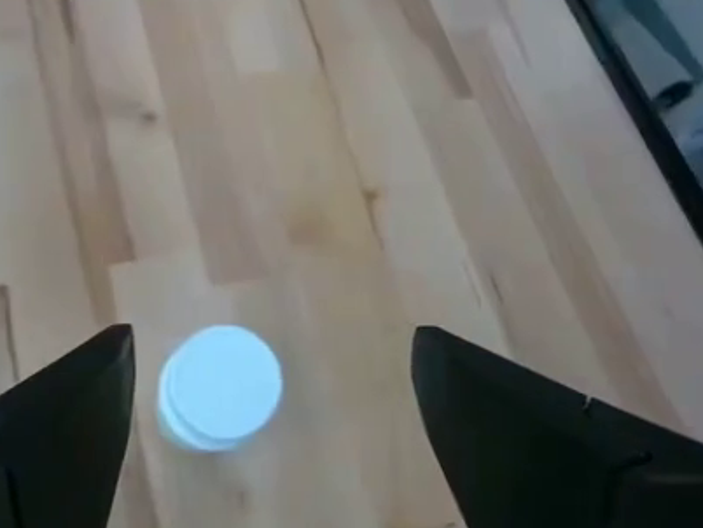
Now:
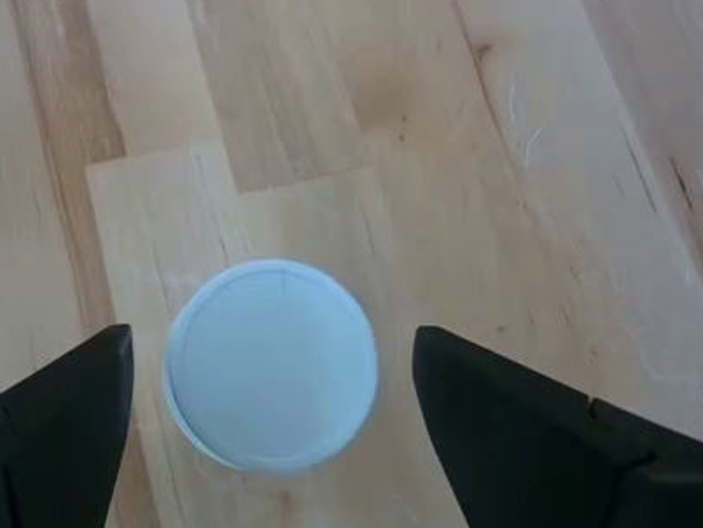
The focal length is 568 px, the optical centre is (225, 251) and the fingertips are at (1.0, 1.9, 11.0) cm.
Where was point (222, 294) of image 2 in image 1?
[200, 347]
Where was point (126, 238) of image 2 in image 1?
[135, 314]
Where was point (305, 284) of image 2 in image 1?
[251, 344]
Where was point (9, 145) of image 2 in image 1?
[55, 249]
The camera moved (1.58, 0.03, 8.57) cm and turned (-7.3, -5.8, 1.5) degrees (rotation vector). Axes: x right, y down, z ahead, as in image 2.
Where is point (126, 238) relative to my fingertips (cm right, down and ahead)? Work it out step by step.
In image 1: (135, 314)
Lens distortion: small
Without the rotation = (135, 314) rotated by (7.3, 5.8, -1.5) degrees = (194, 243)
Disparity in x = 194 − 126 = 68 px
Pixels from centre = 194 − 225 = -31 px
Depth = (focal length × move right − pixels from centre × move ahead) ÷ disparity = (568 × 1.58 − (-31) × 8.57) ÷ 68 = (897.44 − (-265.67)) ÷ 68 = 1163.11 ÷ 68 = 17.1 cm
Right of the camera = (x − centre x) × depth ÷ focal length = (126 − 225) × 17.1 ÷ 568 = -3.0 cm
Down from the camera = (y − centre y) × depth ÷ focal length = (238 − 251) × 17.1 ÷ 568 = -0.4 cm
From the fingertips = (right, down, depth) − fingertips = (-3.0, -0.4, 17.1) − (1.0, 1.9, 11.0) = (-4.0, -2.3, 6.1) cm
Between the fingers? no
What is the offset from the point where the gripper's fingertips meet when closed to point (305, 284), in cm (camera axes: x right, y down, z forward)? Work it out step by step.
In image 1: (251, 344)
Lens distortion: small
Without the rotation = (251, 344) rotated by (7.3, 5.8, -1.5) degrees = (310, 270)
Disparity in y = 270 − 284 = -14 px
Pixels from centre = 270 − 251 = 19 px
Depth = (focal length × move down − pixels from centre × move ahead) ÷ disparity = (568 × 0.03 − 19 × 8.57) ÷ (-14) = (17.04 − 162.83) ÷ (-14) = -145.79 ÷ (-14) = 10.4 cm
Right of the camera = (x − centre x) × depth ÷ focal length = (305 − 225) × 10.4 ÷ 568 = 1.5 cm
Down from the camera = (y − centre y) × depth ÷ focal length = (284 − 251) × 10.4 ÷ 568 = 0.6 cm
From the fingertips = (right, down, depth) − fingertips = (1.5, 0.6, 10.4) − (1.0, 1.9, 11.0) = (0.5, -1.3, -0.6) cm
Between the fingers? maybe
